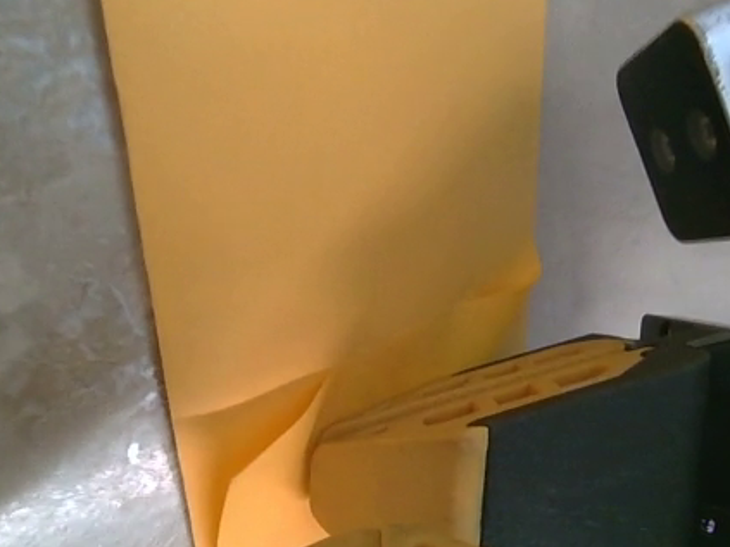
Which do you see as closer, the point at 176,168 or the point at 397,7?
the point at 176,168

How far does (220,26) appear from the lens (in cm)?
9.8

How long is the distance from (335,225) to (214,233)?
0.025 meters

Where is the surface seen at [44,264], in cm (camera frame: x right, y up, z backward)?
(-4.2, 0.1, -8.9)

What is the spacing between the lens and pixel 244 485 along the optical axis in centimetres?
12.1

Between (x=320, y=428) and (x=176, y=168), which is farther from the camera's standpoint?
(x=320, y=428)

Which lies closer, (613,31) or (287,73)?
(287,73)

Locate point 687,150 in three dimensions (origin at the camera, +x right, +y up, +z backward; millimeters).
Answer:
(61, 23, -127)

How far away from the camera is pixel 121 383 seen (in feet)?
0.328

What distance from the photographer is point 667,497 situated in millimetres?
100

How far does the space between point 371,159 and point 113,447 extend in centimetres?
6.6

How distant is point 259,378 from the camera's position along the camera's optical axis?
11.7cm

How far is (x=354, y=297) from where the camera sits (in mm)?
129

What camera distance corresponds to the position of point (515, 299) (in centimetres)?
16.4

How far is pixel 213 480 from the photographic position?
11.5 cm

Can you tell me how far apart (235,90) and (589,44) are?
0.099 m

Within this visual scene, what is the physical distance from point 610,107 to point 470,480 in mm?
116

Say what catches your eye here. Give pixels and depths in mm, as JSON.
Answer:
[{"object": "paper", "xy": [328, 157], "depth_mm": 117}]
